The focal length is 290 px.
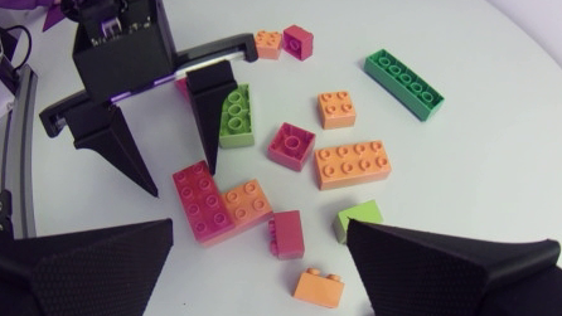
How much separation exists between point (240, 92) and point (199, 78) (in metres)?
0.112

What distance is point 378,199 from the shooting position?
0.793ft

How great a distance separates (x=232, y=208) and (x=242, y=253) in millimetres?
39

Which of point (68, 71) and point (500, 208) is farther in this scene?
point (68, 71)

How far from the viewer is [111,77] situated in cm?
10.6

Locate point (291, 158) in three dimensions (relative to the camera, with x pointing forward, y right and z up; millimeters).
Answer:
(239, 9, 0)

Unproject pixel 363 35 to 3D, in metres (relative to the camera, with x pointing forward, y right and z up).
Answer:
(0.352, 0.113, 0.164)

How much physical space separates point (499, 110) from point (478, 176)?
12.0 centimetres

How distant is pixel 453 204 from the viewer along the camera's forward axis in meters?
0.235

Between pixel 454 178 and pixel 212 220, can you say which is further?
pixel 454 178

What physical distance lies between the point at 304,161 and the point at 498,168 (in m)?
0.220

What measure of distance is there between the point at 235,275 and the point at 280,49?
25.5 centimetres

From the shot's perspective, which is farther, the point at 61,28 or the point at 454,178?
the point at 61,28

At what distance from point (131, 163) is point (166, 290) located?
11.0cm

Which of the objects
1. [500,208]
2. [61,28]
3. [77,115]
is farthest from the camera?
[61,28]

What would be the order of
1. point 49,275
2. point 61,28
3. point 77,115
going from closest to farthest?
point 49,275, point 77,115, point 61,28

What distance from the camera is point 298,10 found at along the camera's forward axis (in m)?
0.385

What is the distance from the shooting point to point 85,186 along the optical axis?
0.837 feet

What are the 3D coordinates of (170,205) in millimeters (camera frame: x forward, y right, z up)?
(244, -99, -44)

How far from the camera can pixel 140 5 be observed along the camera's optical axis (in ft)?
0.416

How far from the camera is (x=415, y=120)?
0.924 feet

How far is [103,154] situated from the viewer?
0.556 feet

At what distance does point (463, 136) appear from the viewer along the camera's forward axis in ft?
0.887
